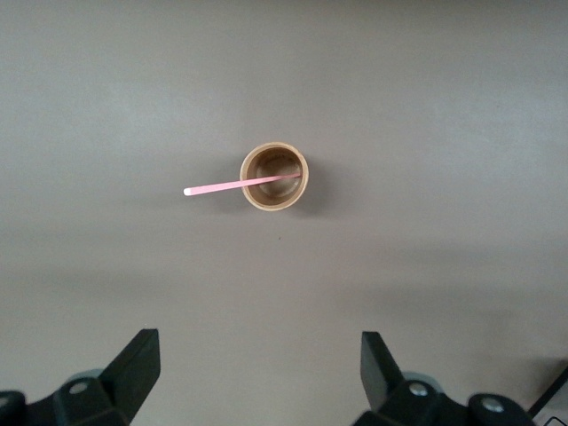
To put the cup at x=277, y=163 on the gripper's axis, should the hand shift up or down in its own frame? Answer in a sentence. To aim directly at the cup at x=277, y=163, the end effector must shift, in its own frame, up.
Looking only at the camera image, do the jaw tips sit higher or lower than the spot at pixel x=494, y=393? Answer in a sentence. In the camera image, the jaw tips appear higher than the spot at pixel x=494, y=393.
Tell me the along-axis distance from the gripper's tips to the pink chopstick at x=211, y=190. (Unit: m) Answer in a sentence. Counting only the direction the gripper points, the pink chopstick at x=211, y=190 is ahead of the jaw tips by 0.206 metres.
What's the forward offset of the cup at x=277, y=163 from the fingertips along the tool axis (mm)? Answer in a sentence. Depth-wise, along the approach, the cup at x=277, y=163 lies in front of the fingers by 374 millimetres.
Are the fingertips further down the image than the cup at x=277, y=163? Yes.
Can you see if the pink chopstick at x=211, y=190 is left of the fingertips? Yes
